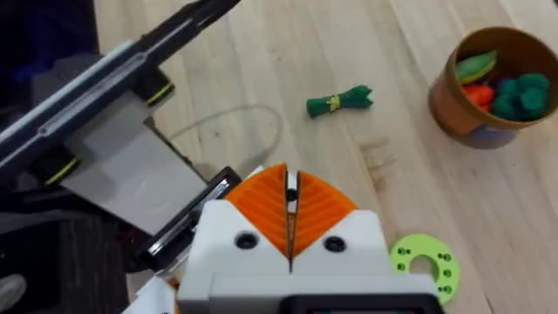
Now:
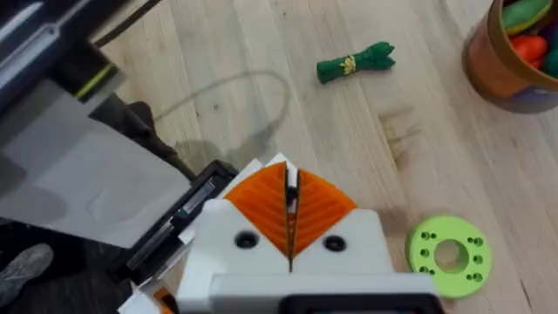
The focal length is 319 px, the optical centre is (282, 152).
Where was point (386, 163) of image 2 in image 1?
[366, 188]
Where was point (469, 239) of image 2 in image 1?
[439, 255]
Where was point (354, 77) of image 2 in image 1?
[338, 113]
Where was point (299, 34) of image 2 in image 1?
[292, 76]
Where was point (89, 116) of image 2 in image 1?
[143, 122]
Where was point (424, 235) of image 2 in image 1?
[400, 250]
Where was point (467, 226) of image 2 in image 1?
[437, 243]
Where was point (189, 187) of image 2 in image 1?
[205, 187]
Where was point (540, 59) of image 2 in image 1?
[489, 104]
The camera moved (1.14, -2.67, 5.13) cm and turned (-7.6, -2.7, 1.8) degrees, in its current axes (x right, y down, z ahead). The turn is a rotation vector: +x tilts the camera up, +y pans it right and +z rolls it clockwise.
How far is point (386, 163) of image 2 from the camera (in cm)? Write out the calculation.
Match in image 1: (366, 188)
Lens distortion: small
Corrected for the turn = (366, 188) rotated by (7.6, 2.7, -1.8) degrees = (382, 143)
Parallax in y = 143 - 163 = -20 px
Pixels from centre = 143 - 152 = -9 px
Depth = (focal length * move down - pixels from centre * move ahead) / parallax = (319 * (-2.67) - (-9) * 5.13) / (-20) = (-851.73 - (-46.17)) / (-20) = -805.56 / (-20) = 40.3 cm
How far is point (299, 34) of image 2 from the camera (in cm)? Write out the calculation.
Match in image 1: (292, 76)
Lens distortion: small
Corrected for the turn = (292, 76) rotated by (7.6, 2.7, -1.8) degrees = (305, 29)
Parallax in x = 305 - 299 = 6 px, too small to triangulate
Estimated depth ~ 44.0 cm
